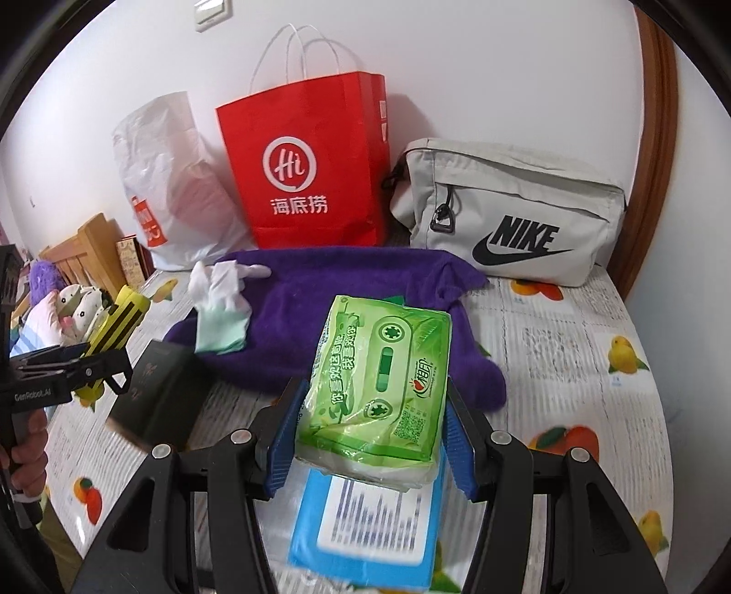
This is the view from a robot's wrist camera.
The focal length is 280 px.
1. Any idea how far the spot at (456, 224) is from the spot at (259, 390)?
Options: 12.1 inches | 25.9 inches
12.1 inches
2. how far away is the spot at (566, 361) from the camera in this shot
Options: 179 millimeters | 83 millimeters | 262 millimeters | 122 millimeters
262 millimeters
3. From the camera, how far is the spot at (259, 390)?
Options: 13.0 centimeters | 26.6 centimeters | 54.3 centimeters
26.6 centimeters
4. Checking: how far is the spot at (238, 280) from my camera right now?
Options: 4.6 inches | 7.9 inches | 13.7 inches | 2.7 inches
13.7 inches
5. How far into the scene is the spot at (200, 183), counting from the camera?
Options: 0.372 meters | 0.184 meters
0.372 meters
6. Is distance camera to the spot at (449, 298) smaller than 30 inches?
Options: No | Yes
Yes
